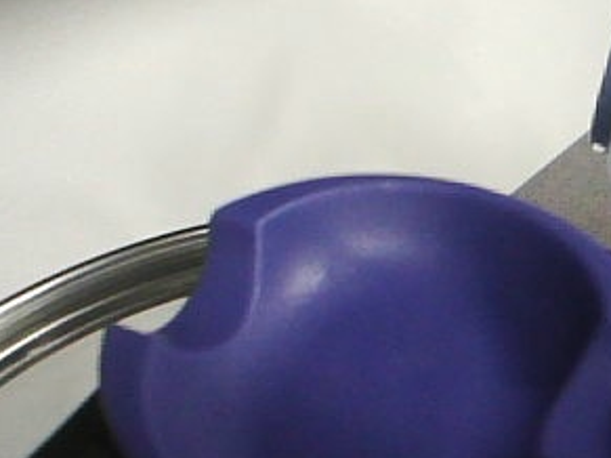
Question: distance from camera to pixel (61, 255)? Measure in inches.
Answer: 16.8 in

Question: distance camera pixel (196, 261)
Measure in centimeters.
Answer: 19.6 cm

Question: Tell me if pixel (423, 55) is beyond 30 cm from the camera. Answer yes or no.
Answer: yes

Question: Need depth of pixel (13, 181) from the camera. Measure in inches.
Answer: 15.7 in

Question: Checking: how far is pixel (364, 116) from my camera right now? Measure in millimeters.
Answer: 565 mm

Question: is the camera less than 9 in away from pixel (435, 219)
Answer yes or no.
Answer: yes

